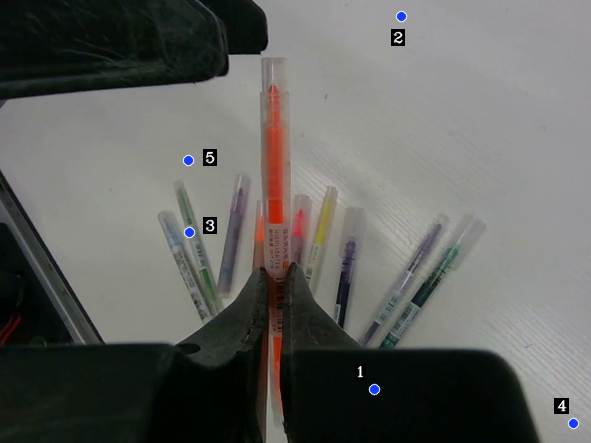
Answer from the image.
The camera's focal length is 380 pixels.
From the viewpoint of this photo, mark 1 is 0.032 m away.
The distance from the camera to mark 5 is 0.398 m.
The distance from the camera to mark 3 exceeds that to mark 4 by 0.129 m.
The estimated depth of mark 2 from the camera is 0.352 m.
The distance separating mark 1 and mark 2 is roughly 0.390 m.
